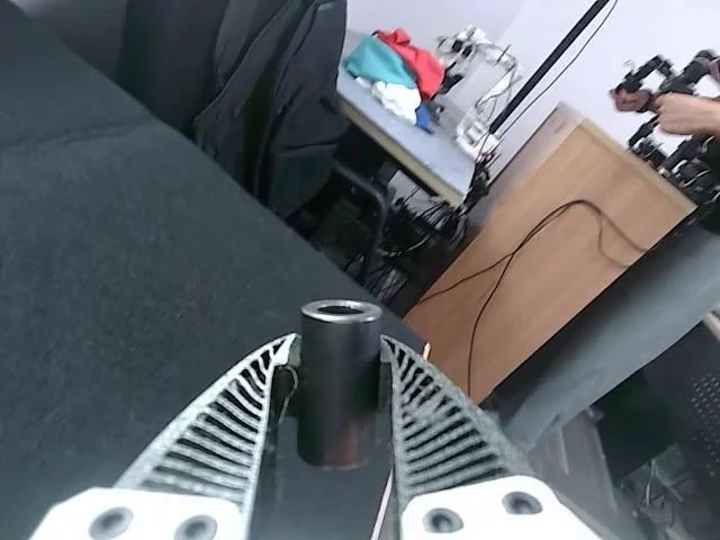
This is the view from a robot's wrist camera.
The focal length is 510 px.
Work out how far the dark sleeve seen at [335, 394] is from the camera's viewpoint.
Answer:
121 millimeters
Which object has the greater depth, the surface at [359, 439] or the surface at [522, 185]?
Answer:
the surface at [522, 185]
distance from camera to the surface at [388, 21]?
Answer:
1433 millimeters
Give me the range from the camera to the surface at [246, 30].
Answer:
571 millimeters
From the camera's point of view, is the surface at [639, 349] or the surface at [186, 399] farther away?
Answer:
the surface at [639, 349]
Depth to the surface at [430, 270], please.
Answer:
1244 millimeters
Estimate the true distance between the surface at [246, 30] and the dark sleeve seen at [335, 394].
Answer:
556 millimeters
